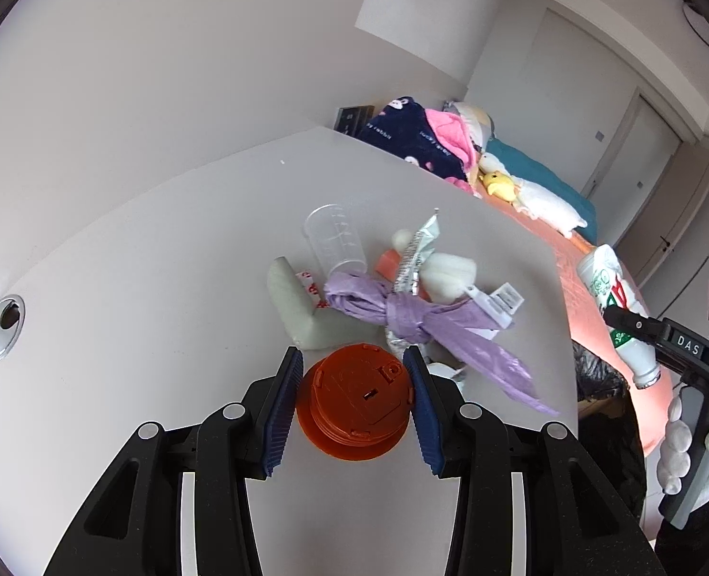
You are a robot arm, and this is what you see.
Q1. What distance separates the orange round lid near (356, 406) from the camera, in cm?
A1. It's roughly 9.3cm from the lens.

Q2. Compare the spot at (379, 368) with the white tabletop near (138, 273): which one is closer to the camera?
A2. The spot at (379, 368) is nearer the lens.

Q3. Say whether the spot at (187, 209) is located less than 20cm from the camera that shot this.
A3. No.

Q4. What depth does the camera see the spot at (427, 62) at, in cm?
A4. It's roughly 80.8cm from the lens.

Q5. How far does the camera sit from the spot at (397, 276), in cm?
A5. Roughly 17.1cm.

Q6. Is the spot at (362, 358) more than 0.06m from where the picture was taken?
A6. Yes.

